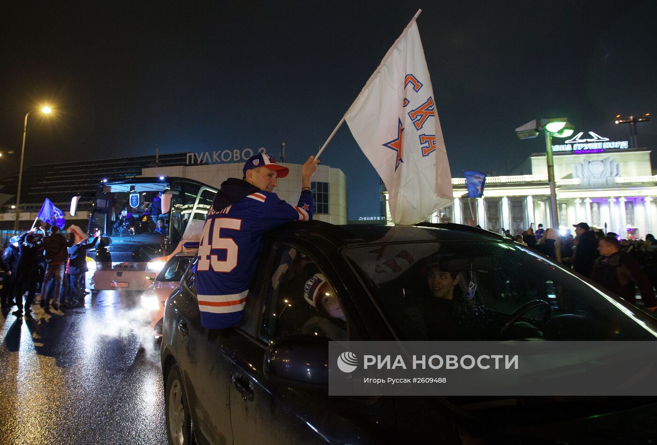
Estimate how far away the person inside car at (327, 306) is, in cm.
182.9
